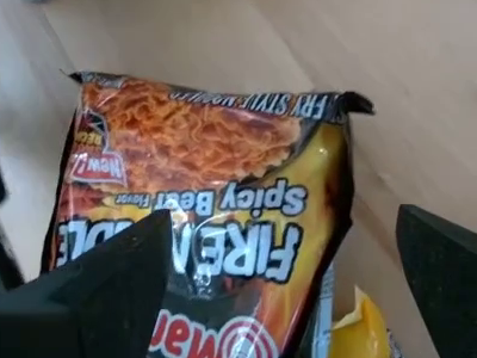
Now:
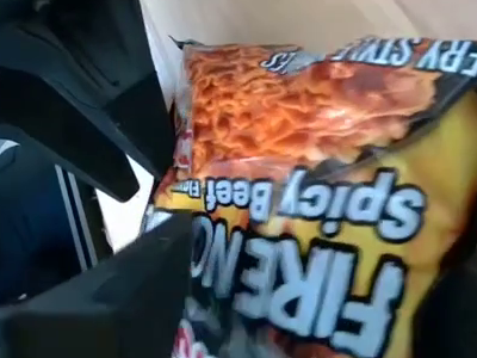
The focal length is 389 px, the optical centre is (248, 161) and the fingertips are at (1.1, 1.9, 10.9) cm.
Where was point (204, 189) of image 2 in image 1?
[154, 200]
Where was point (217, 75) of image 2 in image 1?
[135, 109]
